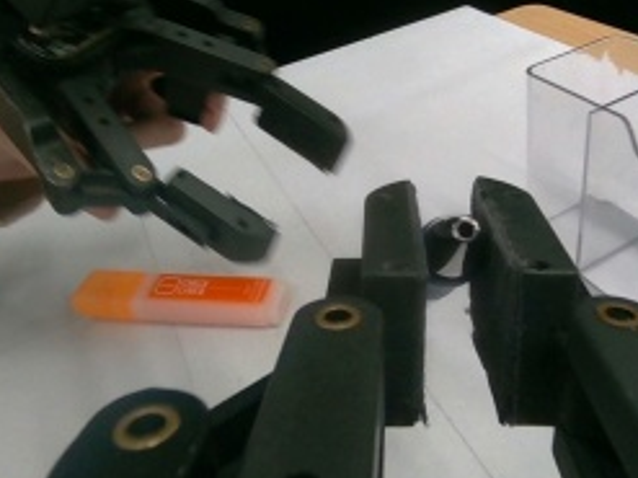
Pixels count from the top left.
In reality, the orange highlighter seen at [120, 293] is 1.0 in wide.
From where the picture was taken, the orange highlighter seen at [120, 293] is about 11.7 in away.
